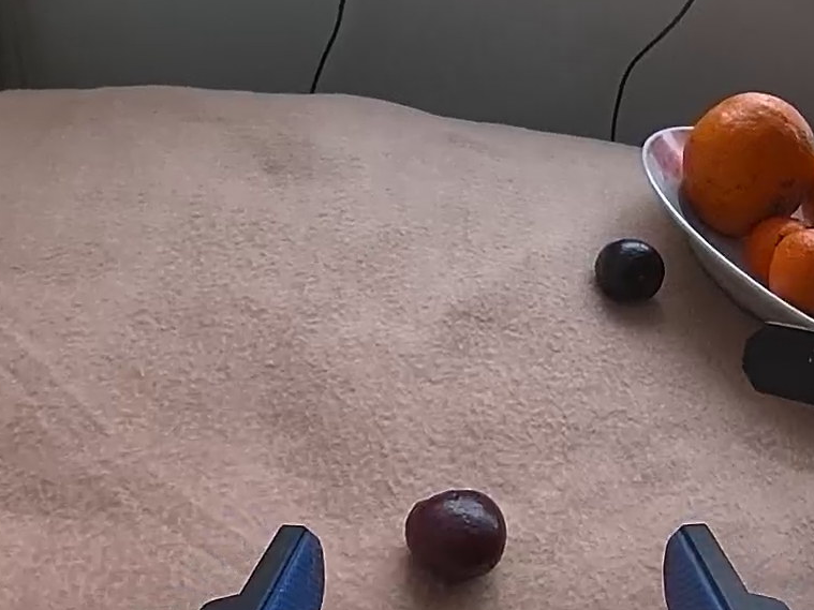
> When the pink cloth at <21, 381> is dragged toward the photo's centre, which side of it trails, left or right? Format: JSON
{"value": "left"}
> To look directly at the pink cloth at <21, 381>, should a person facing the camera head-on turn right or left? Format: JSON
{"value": "right"}
